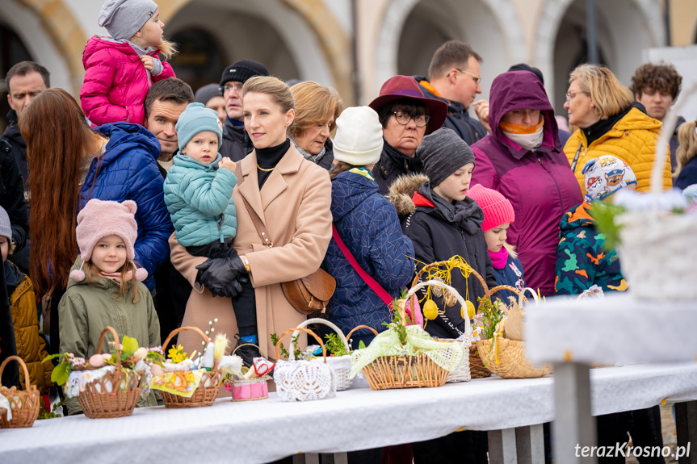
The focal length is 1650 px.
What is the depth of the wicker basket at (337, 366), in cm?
665.2
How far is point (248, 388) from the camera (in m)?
6.37
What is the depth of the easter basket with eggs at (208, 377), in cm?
603.1
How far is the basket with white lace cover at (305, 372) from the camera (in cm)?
601.6
